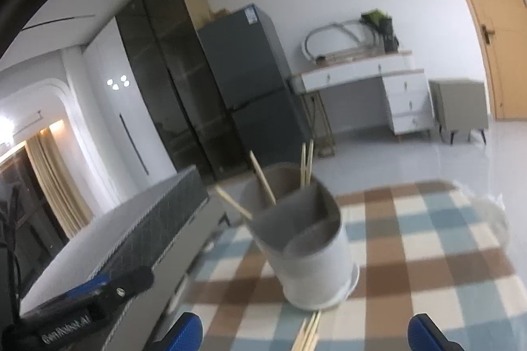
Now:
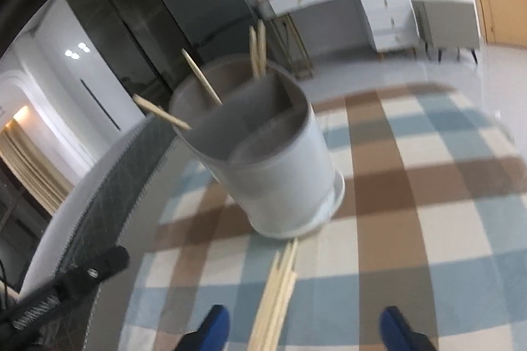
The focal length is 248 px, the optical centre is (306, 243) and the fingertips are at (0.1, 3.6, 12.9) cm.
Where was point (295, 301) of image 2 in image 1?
out of view
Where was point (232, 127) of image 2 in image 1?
[283, 224]
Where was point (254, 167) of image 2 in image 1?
[299, 259]
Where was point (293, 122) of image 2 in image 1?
[329, 228]
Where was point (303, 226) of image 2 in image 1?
[326, 302]
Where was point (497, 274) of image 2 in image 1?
[466, 340]
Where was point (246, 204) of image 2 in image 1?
[287, 282]
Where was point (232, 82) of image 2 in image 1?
[284, 185]
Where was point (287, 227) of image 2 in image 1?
[314, 302]
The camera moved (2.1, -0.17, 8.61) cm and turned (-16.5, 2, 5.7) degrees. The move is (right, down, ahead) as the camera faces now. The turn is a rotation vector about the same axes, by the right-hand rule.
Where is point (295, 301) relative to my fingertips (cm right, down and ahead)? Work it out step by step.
Match in image 1: out of view, so can't triangulate
Estimated depth ≈ 21.8 cm
Right of the camera = (x − centre x) × depth ÷ focal length = (295 − 306) × 21.8 ÷ 248 = -1.0 cm
Down from the camera = (y − centre y) × depth ÷ focal length = (301 − 243) × 21.8 ÷ 248 = 5.1 cm
From the fingertips = (right, down, depth) − fingertips = (-1.0, 5.1, 21.8) − (0.1, 3.6, 12.9) = (-1.1, 1.5, 8.9) cm
Would the fingertips close on that exact spot? no
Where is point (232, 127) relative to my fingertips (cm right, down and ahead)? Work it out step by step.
Match in image 1: (283, 224)
Lens distortion: too large to triangulate
Estimated depth ≈ 20.0 cm
Right of the camera ≈ -6.7 cm
Down from the camera ≈ -10.5 cm
From the fingertips = (right, down, depth) − fingertips = (-6.7, -10.5, 20.0) − (0.1, 3.6, 12.9) = (-6.8, -14.1, 7.1) cm
Would the fingertips close on that exact spot? no
